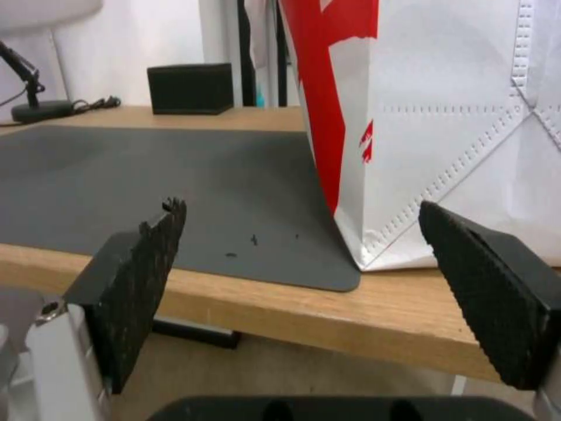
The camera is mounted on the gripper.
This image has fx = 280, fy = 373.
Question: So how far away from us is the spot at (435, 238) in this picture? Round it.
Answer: around 0.11 m

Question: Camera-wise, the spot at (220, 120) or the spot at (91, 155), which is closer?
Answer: the spot at (91, 155)

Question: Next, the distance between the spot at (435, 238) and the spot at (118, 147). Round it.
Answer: around 0.57 m

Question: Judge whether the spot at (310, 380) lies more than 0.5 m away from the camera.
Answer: yes

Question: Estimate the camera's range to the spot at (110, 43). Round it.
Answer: around 0.93 m

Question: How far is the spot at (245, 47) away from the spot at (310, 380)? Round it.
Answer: around 0.95 m

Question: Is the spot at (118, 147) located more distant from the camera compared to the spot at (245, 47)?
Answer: no

